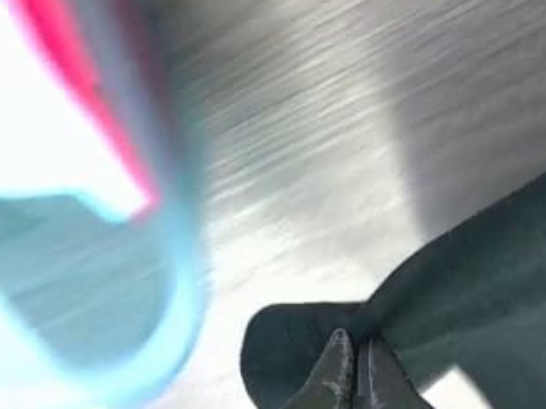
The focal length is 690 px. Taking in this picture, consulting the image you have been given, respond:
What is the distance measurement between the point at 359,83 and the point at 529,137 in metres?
0.065

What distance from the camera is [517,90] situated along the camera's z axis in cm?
23.5

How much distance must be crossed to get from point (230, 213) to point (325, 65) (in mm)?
81

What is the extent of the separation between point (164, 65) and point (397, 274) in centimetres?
12.5

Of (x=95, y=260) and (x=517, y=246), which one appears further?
(x=95, y=260)

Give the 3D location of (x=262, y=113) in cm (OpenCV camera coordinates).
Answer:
(-0.3, -3.5, 27.6)

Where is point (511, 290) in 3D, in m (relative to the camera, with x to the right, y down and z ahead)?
(0.096, 0.034, 0.266)

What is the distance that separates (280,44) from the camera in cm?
26.0

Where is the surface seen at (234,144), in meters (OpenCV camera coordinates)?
(-0.015, -0.024, 0.287)

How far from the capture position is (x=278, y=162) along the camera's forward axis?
0.932 feet

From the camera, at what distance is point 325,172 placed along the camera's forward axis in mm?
278

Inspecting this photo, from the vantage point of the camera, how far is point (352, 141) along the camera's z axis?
0.877 ft

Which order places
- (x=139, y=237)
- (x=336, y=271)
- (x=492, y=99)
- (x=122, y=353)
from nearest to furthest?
1. (x=492, y=99)
2. (x=336, y=271)
3. (x=139, y=237)
4. (x=122, y=353)

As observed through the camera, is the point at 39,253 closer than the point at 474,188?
No

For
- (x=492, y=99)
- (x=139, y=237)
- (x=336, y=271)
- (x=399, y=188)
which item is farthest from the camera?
(x=139, y=237)

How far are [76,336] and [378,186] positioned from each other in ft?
0.641

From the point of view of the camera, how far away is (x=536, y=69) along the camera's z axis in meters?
0.229

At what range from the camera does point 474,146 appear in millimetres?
250

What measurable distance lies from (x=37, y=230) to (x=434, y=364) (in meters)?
0.199

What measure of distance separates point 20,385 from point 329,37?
27.1 centimetres

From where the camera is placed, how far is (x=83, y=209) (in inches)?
13.10

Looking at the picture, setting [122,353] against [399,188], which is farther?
[122,353]

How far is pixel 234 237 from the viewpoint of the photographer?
12.22 inches
